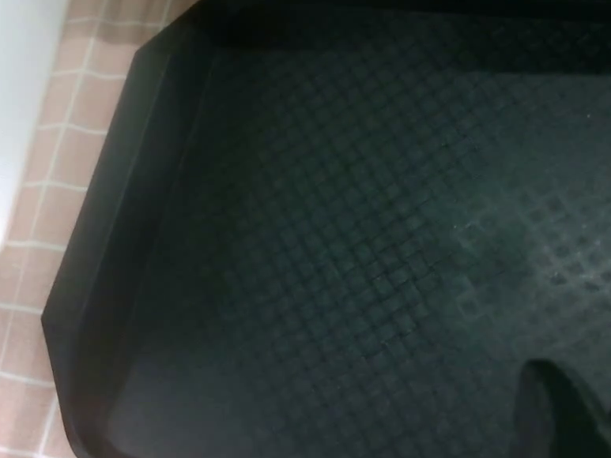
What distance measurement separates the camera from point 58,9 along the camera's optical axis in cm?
49.6

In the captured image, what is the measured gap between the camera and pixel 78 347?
410mm

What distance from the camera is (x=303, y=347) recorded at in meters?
0.390

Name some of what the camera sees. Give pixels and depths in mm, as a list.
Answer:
- tray (363, 205): 400 mm

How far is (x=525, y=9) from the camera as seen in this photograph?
395 mm

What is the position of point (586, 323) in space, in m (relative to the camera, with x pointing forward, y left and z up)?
(0.344, -0.136, -0.046)

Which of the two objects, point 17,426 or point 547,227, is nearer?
point 547,227

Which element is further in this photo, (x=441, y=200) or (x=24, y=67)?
(x=24, y=67)

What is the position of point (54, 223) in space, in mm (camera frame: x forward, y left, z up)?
(466, 160, 3)

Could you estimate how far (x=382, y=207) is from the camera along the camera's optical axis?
15.59 inches

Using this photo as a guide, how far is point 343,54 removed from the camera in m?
0.431

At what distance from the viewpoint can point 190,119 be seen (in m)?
0.452

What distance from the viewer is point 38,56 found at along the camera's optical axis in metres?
0.481

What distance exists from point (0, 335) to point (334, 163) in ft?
0.777

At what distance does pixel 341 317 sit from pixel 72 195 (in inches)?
7.84

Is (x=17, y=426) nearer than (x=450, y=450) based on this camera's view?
No

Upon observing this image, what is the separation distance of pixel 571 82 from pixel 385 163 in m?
0.108

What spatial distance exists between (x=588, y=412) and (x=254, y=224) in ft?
1.123
